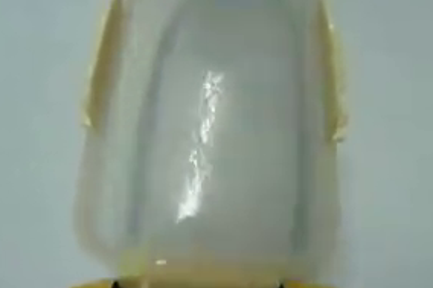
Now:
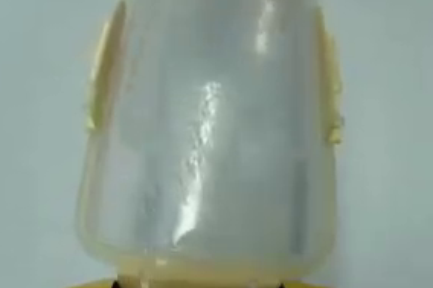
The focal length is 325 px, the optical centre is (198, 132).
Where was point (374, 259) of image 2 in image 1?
[345, 41]
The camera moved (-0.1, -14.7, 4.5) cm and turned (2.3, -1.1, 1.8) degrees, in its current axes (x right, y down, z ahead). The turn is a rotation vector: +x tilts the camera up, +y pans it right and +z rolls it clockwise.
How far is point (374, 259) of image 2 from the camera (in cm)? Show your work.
In image 1: (345, 41)
Lens distortion: too large to triangulate
Depth by eye: about 17.9 cm
